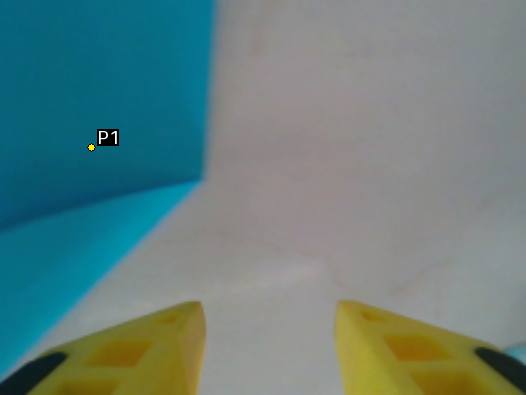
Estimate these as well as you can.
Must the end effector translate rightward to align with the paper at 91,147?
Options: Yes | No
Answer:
No
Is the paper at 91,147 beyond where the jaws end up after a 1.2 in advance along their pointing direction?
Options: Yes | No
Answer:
Yes
